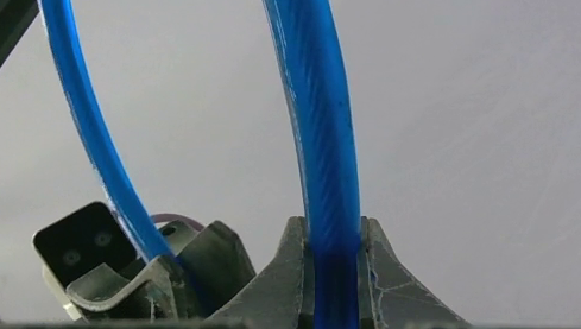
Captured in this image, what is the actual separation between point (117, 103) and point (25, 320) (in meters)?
0.337

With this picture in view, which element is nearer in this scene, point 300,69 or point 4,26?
point 300,69

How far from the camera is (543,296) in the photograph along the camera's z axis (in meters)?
0.614

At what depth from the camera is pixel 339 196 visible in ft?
0.357

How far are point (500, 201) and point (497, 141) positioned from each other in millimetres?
76

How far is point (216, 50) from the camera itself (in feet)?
2.357

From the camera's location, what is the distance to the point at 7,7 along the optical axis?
1.957m

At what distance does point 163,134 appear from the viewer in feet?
2.404

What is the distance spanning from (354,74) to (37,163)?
0.469 metres

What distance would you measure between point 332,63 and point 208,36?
648 millimetres

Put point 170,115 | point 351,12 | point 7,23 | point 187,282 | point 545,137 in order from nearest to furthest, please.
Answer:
point 187,282 < point 545,137 < point 351,12 < point 170,115 < point 7,23

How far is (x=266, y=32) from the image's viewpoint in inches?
27.73

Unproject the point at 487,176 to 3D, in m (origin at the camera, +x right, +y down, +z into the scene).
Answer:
(0.254, 0.015, 0.636)

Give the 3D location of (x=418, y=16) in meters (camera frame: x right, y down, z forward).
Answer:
(0.170, -0.196, 0.664)

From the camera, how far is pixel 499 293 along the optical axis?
0.626m

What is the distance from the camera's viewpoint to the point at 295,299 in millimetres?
87

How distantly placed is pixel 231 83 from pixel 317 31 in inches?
24.54

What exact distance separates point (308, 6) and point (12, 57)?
31.46 inches

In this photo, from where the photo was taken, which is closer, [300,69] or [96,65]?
[300,69]

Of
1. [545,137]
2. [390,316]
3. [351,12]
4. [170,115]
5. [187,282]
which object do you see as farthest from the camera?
[170,115]

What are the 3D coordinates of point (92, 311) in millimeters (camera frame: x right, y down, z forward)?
(-87, 65, 237)

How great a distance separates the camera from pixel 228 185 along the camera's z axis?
71.0 centimetres

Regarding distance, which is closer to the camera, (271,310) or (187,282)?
(271,310)
